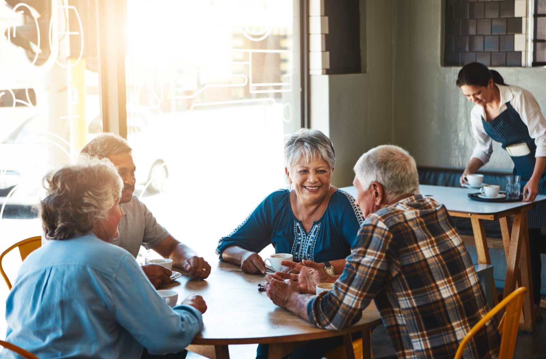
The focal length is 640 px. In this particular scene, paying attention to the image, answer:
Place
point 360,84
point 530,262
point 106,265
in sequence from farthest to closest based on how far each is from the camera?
1. point 360,84
2. point 530,262
3. point 106,265

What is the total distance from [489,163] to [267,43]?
6.71 feet

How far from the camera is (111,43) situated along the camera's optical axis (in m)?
3.42

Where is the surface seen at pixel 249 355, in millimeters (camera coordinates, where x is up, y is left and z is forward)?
(-987, 129, 3617)

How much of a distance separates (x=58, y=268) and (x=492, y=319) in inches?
49.9

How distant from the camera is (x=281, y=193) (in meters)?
2.83

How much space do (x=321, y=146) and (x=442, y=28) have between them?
10.0 feet

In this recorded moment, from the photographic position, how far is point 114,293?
1.65 metres

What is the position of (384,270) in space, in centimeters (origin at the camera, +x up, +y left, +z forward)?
(-25, -31, 179)

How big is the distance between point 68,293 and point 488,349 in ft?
3.96

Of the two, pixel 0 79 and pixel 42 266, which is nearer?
pixel 42 266

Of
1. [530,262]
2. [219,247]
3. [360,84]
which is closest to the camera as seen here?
[219,247]

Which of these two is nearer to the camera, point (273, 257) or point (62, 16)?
point (273, 257)

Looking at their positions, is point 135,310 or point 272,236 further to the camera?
point 272,236

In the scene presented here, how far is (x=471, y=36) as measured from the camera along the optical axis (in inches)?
205

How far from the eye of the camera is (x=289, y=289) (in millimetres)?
2047

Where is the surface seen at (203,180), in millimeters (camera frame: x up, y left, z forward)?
(-6, 448, 4160)

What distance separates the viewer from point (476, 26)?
16.9 ft

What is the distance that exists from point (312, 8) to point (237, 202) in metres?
1.59

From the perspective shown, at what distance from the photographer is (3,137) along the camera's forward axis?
2.99m

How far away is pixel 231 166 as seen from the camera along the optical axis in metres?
4.38

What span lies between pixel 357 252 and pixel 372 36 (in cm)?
382

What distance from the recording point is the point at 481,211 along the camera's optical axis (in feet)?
11.6
